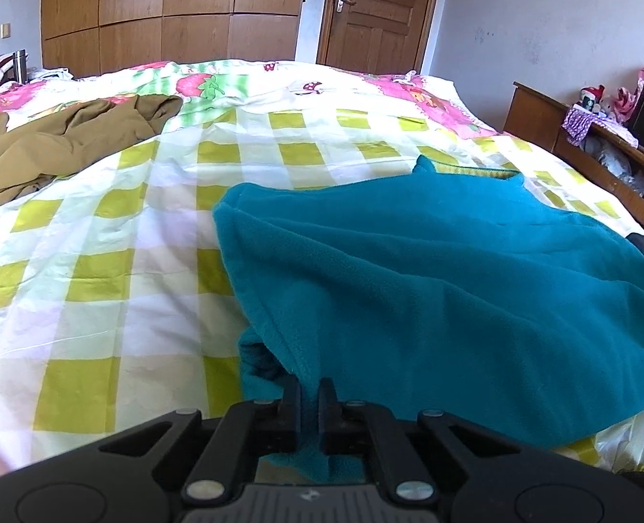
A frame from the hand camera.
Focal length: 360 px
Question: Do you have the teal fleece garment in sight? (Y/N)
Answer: Y.

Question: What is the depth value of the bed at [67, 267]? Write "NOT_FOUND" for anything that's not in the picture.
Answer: The bed at [67, 267] lies at roughly 9.9 in from the camera.

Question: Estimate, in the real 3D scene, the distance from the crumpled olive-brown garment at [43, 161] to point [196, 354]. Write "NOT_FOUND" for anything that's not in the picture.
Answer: Taking depth into account, the crumpled olive-brown garment at [43, 161] and point [196, 354] are 14.3 in apart.

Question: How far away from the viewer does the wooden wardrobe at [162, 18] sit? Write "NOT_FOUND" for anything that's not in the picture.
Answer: Looking through the camera, the wooden wardrobe at [162, 18] is about 64.3 in away.

